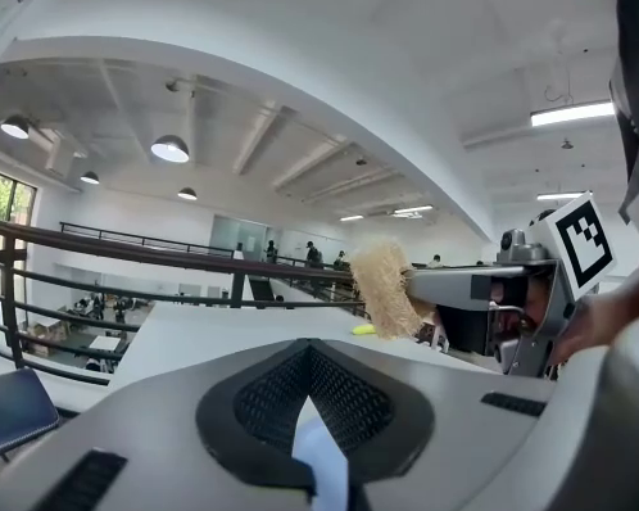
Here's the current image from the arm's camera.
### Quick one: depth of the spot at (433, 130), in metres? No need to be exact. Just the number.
2.22

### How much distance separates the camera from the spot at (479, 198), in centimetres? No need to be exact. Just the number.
335

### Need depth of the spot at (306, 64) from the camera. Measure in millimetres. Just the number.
1091

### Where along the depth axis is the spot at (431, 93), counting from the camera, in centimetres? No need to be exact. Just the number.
215

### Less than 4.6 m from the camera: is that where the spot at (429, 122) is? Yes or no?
Yes

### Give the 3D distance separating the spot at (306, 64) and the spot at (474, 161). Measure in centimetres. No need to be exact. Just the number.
362

